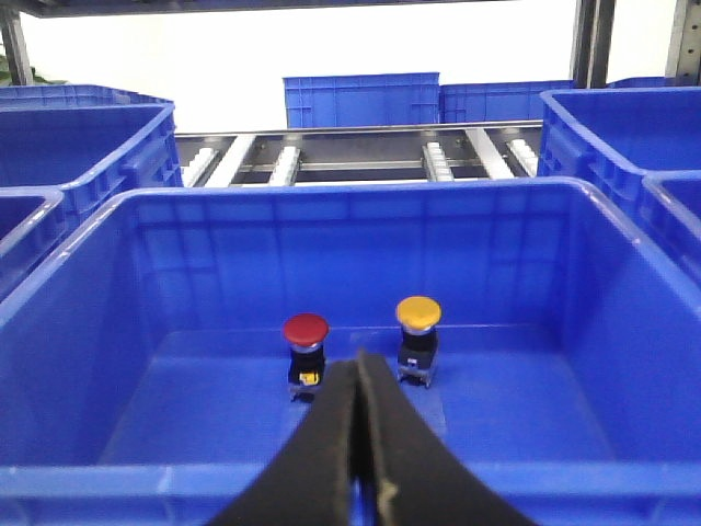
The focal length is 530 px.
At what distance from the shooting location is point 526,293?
52.8 cm

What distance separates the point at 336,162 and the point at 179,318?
2.107 feet

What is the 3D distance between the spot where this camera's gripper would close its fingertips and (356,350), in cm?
41.2

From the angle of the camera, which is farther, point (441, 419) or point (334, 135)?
point (334, 135)

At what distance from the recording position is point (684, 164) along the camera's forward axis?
0.775 metres

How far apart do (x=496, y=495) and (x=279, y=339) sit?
19.26 inches

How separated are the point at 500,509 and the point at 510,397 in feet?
1.403

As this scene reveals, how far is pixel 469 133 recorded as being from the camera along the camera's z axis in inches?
42.14

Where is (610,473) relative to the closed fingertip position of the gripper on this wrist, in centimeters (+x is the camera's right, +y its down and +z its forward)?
(10.0, 5.6, 9.6)

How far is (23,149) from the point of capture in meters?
0.806

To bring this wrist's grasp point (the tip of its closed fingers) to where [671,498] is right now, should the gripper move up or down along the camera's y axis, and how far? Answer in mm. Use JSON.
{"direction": "down", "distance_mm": 65}

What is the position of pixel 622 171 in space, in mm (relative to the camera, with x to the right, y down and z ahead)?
(250, -74, 503)

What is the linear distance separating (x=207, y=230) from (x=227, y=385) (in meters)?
0.143

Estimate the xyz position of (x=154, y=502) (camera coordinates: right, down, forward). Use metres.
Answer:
(-0.082, 0.103, 0.222)

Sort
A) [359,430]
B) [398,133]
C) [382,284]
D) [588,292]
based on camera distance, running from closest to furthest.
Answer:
[359,430] → [588,292] → [382,284] → [398,133]

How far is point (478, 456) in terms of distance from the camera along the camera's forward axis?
16.38 inches

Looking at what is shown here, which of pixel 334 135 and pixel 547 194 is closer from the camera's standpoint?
pixel 547 194

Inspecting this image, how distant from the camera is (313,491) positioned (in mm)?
69

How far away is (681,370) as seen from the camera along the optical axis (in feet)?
1.048

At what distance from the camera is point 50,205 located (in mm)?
472

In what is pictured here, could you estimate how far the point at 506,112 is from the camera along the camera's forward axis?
1662 mm

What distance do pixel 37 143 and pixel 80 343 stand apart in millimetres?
530

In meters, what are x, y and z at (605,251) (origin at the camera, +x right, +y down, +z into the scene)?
(0.193, 0.000, 0.416)

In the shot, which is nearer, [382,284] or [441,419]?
[441,419]

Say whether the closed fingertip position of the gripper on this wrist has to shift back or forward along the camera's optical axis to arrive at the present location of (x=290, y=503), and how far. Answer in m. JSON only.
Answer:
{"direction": "back", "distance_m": 0.051}

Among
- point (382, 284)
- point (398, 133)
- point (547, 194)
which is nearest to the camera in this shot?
point (547, 194)

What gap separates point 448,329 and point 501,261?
0.089 m
